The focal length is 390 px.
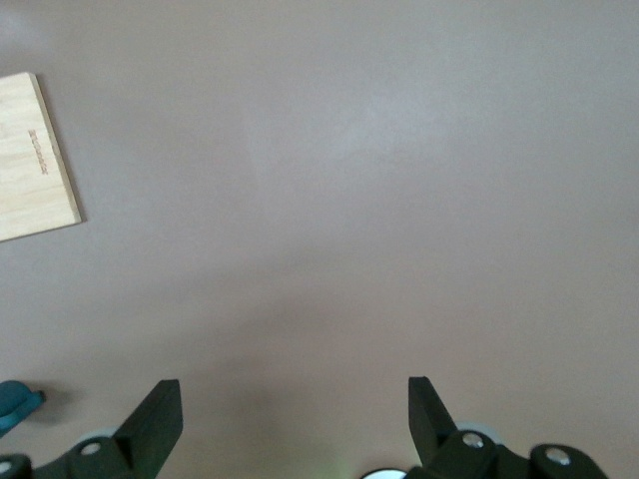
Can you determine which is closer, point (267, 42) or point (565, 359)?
point (267, 42)

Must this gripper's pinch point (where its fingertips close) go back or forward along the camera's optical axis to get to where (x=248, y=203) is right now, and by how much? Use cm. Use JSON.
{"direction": "forward", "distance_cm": 45.8}

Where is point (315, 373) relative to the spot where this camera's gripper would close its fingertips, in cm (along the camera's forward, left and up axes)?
(49.9, 0.1, -16.8)

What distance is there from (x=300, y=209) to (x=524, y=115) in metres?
0.377

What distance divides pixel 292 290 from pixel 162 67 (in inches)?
15.97

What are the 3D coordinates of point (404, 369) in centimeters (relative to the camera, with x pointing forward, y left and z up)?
(65.8, -14.2, -22.0)

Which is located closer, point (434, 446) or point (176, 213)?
point (434, 446)

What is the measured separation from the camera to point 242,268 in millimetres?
638

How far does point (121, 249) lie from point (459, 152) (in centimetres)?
57.0

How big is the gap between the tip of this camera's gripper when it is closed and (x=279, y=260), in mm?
475

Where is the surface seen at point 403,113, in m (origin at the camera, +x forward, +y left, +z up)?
(0.595, -0.127, 0.198)

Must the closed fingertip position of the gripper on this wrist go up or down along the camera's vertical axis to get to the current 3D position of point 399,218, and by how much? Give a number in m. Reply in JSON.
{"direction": "up", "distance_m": 0.097}

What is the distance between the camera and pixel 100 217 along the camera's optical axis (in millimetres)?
629

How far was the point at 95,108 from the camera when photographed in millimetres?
603

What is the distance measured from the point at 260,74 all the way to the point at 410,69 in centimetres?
23.0

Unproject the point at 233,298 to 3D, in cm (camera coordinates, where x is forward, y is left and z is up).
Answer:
(64.6, 14.8, -9.7)

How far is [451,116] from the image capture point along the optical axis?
0.594m

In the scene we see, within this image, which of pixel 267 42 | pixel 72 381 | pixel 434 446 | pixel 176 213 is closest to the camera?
pixel 434 446

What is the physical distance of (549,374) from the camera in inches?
25.75

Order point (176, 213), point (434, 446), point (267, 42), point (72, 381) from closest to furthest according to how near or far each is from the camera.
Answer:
point (434, 446) → point (267, 42) → point (176, 213) → point (72, 381)

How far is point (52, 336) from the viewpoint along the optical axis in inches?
26.06

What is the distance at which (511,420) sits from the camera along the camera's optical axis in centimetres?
66.8

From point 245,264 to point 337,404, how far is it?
292mm

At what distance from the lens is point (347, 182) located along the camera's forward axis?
2.011 feet

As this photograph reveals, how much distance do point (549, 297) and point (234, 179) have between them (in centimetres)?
55.2

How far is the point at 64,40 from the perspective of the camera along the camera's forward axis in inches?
23.19

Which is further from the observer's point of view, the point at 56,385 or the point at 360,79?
the point at 56,385
